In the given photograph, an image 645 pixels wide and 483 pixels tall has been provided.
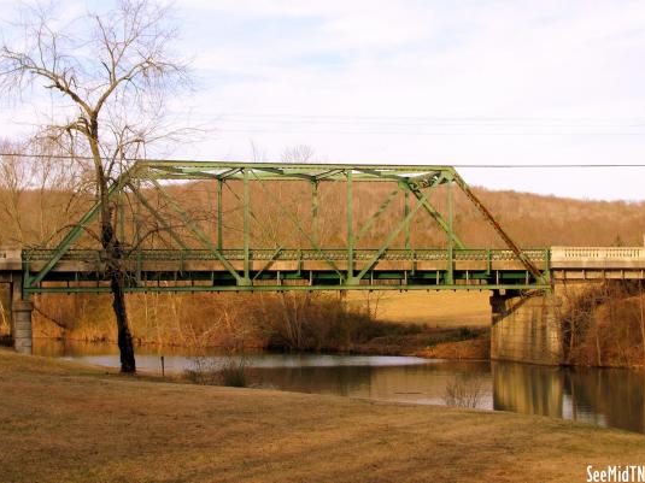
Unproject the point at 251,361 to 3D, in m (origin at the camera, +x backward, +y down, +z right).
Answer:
(-53.07, 6.77, -3.99)

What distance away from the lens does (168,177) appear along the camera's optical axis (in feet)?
155

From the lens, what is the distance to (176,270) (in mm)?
48636

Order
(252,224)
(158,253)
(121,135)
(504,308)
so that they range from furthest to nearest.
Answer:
1. (252,224)
2. (504,308)
3. (158,253)
4. (121,135)

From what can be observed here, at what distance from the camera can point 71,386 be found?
23519 mm

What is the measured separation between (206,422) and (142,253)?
27456mm

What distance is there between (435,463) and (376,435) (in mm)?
2615

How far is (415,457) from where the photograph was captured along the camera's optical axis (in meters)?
16.1

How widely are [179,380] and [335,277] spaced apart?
66.7 ft

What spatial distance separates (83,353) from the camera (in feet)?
194

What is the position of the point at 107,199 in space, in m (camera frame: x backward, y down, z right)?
(-32.48, -1.45, -7.38)

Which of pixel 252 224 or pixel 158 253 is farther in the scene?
pixel 252 224

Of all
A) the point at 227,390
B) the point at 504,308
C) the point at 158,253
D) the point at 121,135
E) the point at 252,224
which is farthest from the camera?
the point at 252,224

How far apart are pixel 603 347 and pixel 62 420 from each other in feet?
141

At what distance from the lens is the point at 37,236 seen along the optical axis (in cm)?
6886

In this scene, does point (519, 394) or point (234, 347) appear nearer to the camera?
point (519, 394)

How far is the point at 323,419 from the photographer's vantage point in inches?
784

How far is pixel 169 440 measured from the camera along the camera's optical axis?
1654 cm

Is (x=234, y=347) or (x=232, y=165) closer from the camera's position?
(x=232, y=165)

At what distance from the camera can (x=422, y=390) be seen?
1593 inches

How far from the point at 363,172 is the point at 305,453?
3902cm

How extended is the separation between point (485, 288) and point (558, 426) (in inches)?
1425

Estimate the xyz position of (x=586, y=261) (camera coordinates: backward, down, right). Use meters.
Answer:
(-57.43, 1.24, 16.00)
